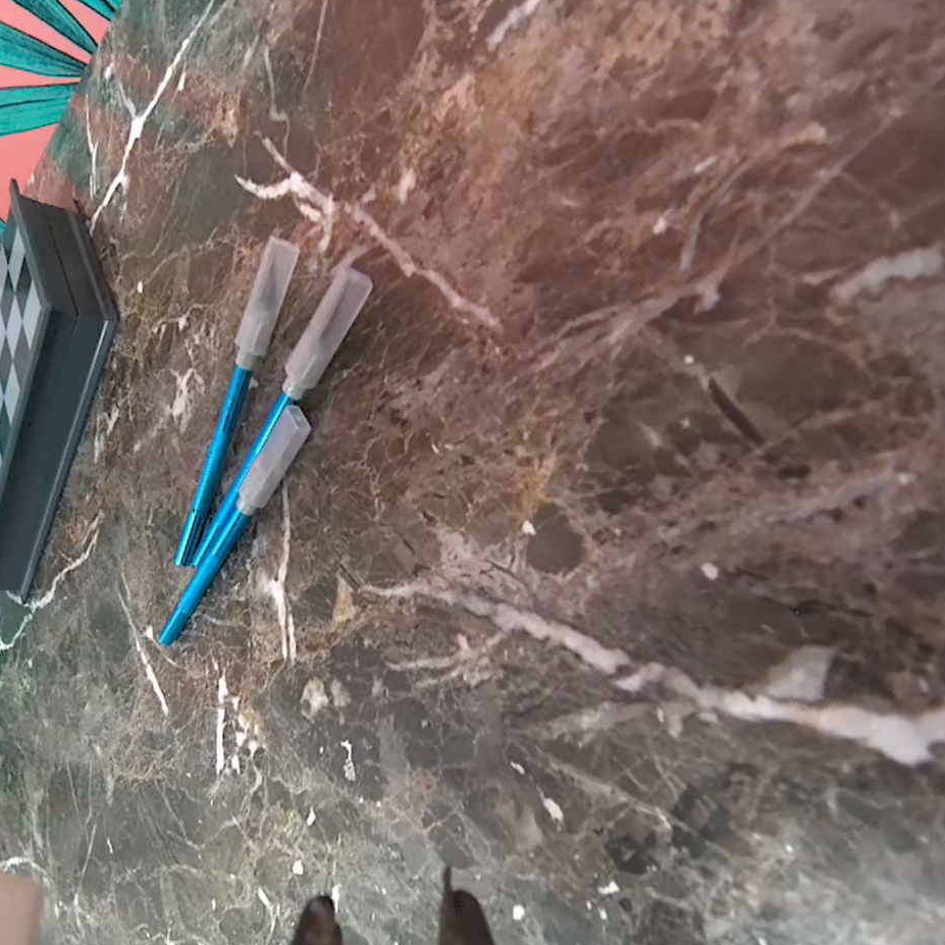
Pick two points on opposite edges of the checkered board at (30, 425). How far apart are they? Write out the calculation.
Real size ~ 25.1 cm
Opposite edges: (4, 588), (67, 209)
Apparent size = sqrt((67 - 4)**2 + (588 - 209)**2) = 384 px
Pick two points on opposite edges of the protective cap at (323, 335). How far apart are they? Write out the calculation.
Real size ~ 4.7 cm
Opposite edges: (289, 396), (359, 273)
Apparent size = sqrt((359 - 289)**2 + (396 - 273)**2) = 142 px
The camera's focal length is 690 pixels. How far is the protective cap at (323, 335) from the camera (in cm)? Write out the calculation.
Distance = focal length * real size / apparent size = 690 * 4.7 / 142 = 22.8 cm
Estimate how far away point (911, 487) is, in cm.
11.7
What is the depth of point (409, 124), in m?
0.214
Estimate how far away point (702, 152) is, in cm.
14.5
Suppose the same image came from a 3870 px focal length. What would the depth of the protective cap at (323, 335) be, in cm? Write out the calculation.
Distance = focal length * real size / apparent size = 3870 * 4.7 / 142 = 128.1 cm
